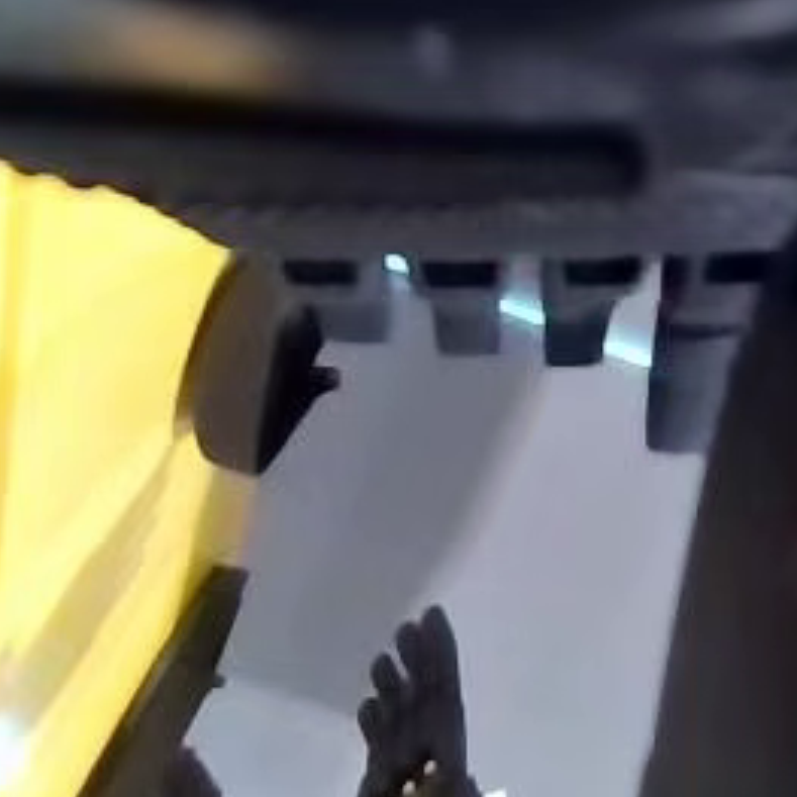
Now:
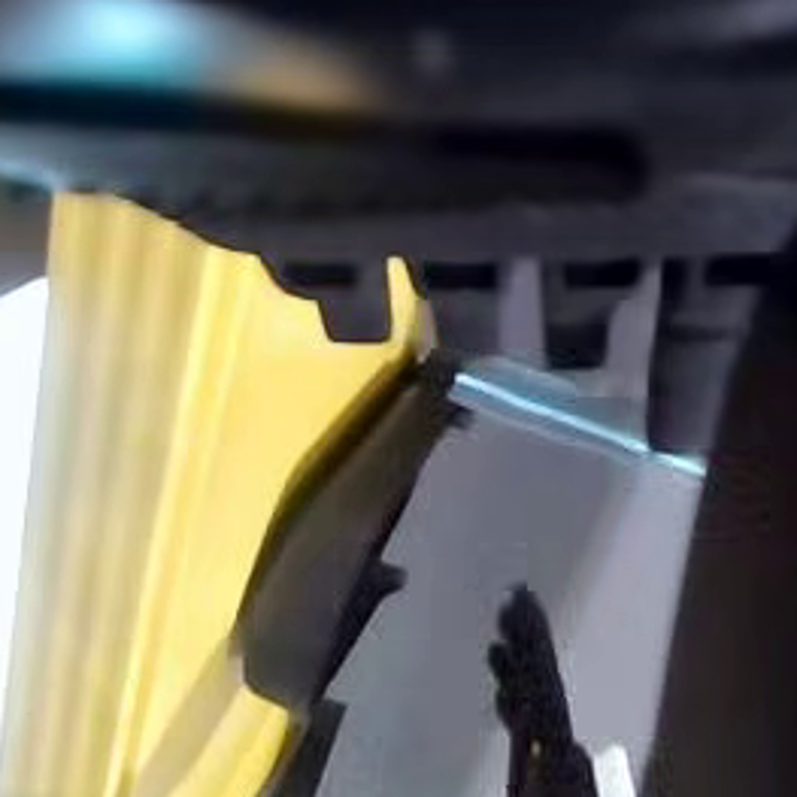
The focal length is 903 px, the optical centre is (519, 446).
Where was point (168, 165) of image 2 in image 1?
on the gripper
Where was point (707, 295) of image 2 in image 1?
on the gripper
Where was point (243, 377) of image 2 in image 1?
hidden
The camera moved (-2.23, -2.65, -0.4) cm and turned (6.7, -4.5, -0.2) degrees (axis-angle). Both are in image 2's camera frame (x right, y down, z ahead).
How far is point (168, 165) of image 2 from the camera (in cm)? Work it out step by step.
Same point in image 1: it moves with the camera, so can't triangulate
Depth ≈ 6.2 cm
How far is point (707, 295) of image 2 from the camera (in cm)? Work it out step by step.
Same point in image 1: it moves with the camera, so can't triangulate
Depth ≈ 9.3 cm
